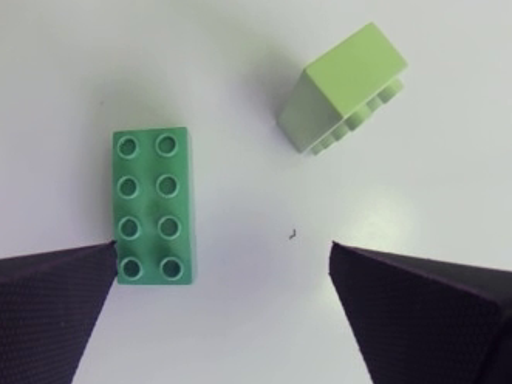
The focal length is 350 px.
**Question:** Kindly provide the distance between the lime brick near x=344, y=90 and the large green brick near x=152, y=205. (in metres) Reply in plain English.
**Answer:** Straight-line distance, the lime brick near x=344, y=90 to the large green brick near x=152, y=205: 0.082 m.

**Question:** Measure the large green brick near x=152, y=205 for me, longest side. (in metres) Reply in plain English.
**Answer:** The physical length of the large green brick near x=152, y=205 comes to roughly 0.061 m.

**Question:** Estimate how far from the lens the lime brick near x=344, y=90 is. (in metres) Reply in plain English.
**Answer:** The lime brick near x=344, y=90 appears at a camera distance of 0.097 m.

